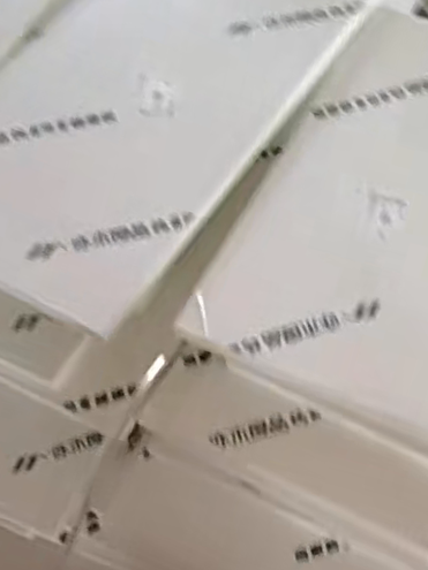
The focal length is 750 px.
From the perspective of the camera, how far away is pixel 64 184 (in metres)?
0.843

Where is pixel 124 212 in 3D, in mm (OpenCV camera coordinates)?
(-90, -72, 821)

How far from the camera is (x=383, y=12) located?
37.83 inches

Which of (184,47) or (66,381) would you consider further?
(184,47)

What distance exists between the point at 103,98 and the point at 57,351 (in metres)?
0.298

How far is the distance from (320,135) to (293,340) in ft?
0.882

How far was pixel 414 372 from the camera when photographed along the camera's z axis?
2.263 feet

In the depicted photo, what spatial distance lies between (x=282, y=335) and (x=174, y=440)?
0.505 feet

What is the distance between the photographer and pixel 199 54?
0.926 meters

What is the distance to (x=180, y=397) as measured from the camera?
0.771m

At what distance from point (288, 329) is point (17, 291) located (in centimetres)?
27.1

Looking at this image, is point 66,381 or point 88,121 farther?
point 88,121

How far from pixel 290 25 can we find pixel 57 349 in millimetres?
475

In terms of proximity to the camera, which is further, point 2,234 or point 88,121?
point 88,121

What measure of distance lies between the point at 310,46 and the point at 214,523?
0.587 metres

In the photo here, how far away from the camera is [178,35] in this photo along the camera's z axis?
93.8 cm

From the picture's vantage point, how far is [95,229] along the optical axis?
2.642 ft

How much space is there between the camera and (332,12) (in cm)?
94.1

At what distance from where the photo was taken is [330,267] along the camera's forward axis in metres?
0.770

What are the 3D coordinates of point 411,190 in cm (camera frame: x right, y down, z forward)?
(21.5, -10.2, 81.0)

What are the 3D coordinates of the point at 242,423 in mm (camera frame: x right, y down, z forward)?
(28, 137, 730)
